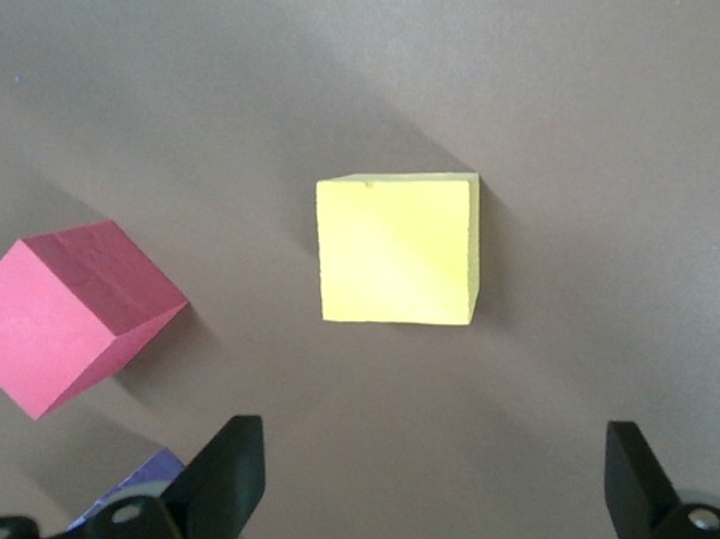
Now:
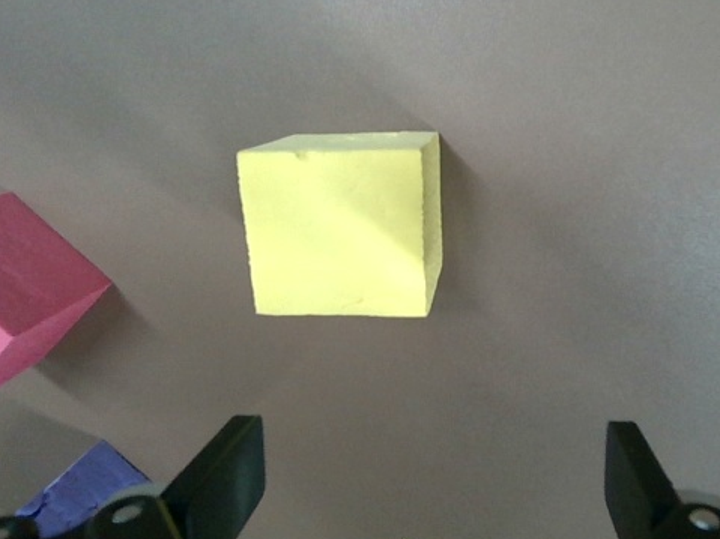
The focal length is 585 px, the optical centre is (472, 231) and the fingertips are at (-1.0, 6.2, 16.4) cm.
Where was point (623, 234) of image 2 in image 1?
[639, 265]
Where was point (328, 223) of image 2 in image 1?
[389, 241]
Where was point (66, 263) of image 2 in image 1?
[154, 281]
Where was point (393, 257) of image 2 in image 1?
[441, 272]
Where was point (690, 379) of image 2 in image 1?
[702, 399]
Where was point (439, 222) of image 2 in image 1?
[477, 251]
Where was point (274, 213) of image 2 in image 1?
[345, 232]
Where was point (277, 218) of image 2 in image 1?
[347, 236]
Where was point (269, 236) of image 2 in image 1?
[341, 250]
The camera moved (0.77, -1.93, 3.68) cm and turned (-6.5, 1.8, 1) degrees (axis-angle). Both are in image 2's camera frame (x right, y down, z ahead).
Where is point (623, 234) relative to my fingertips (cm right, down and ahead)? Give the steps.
In image 1: (639, 265)
Lens distortion: small
Without the rotation = (639, 265) rotated by (6.5, -1.8, -1) degrees = (619, 196)
Parallax in y = 196 - 234 = -38 px
Pixels from centre = 196 - 231 = -35 px
Depth = (focal length · move down - pixels from centre · move ahead) / parallax = (585 · (-1.93) - (-35) · 3.68) / (-38) = (-1129.05 - (-128.8)) / (-38) = -1000.25 / (-38) = 26.3 cm
Right of the camera = (x - centre x) · depth / focal length = (623 - 472) · 26.3 / 585 = 6.8 cm
Down from the camera = (y - centre y) · depth / focal length = (234 - 231) · 26.3 / 585 = 0.1 cm
From the fingertips = (right, down, depth) - fingertips = (6.8, 0.1, 26.3) - (-1.0, 6.2, 16.4) = (7.8, -6.1, 9.9) cm
If I closed now, would that point be between the fingertips? no
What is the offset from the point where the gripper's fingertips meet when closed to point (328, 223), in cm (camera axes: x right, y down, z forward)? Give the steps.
In image 1: (389, 241)
Lens distortion: small
Without the rotation = (389, 241) rotated by (6.5, -1.8, -1) degrees = (369, 176)
Parallax in y = 176 - 223 = -47 px
Pixels from centre = 176 - 231 = -55 px
Depth = (focal length · move down - pixels from centre · move ahead) / parallax = (585 · (-1.93) - (-55) · 3.68) / (-47) = (-1129.05 - (-202.4)) / (-47) = -926.65 / (-47) = 19.7 cm
Right of the camera = (x - centre x) · depth / focal length = (328 - 472) · 19.7 / 585 = -4.8 cm
Down from the camera = (y - centre y) · depth / focal length = (223 - 231) · 19.7 / 585 = -0.3 cm
From the fingertips = (right, down, depth) - fingertips = (-4.8, -0.3, 19.7) - (-1.0, 6.2, 16.4) = (-3.8, -6.5, 3.3) cm
If I closed now, would that point be between the fingertips? no
